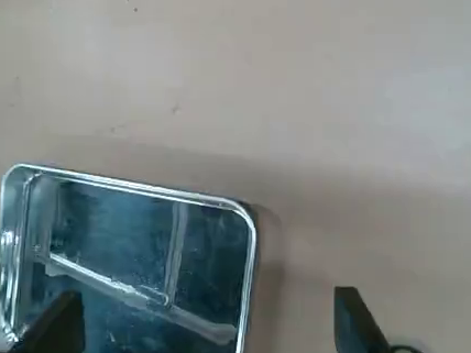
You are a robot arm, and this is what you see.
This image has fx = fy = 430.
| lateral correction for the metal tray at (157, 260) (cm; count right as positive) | -6.0 |
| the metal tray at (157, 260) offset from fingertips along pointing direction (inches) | 8.2 |
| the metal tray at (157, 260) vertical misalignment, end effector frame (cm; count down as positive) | 7.3 |
